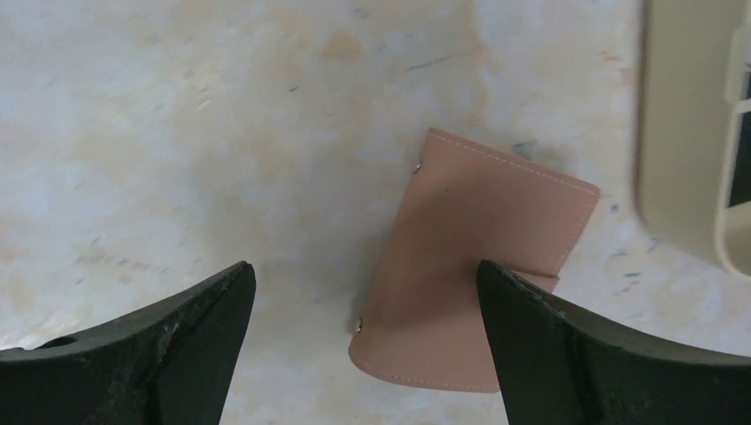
Right now, the card holder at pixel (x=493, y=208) is 5.4 cm from the gripper tips.
